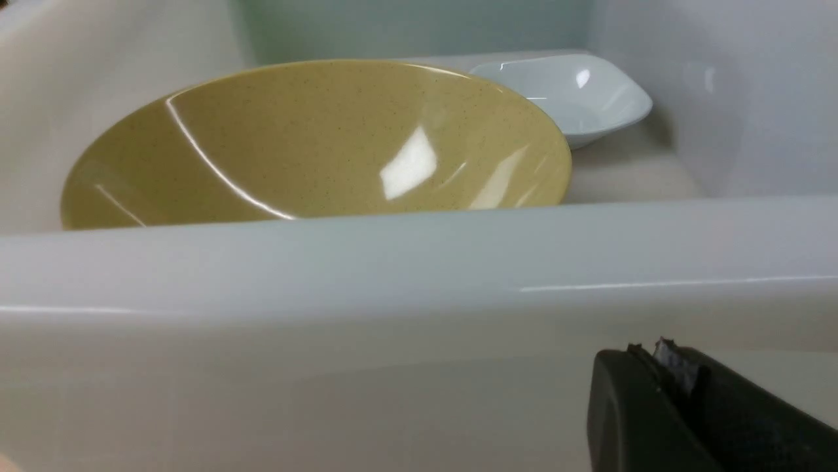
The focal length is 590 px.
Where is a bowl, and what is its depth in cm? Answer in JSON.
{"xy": [315, 144], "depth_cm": 35.5}
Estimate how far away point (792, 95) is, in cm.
31.6
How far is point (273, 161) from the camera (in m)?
0.343
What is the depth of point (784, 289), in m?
0.135
